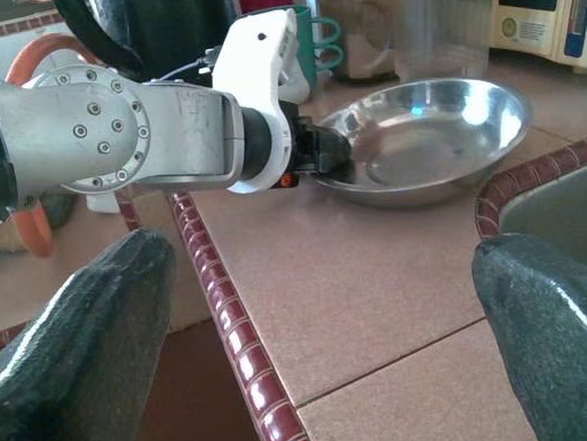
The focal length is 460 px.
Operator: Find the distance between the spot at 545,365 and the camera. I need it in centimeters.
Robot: 7.5 cm
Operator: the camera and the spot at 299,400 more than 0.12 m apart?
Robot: yes
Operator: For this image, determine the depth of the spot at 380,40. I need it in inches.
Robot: 19.4 in
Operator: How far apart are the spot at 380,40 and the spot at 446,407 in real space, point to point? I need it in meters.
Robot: 0.401 m
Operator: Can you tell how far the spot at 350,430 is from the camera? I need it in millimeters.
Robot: 198 mm
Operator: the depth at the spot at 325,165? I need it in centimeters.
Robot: 33.7 cm
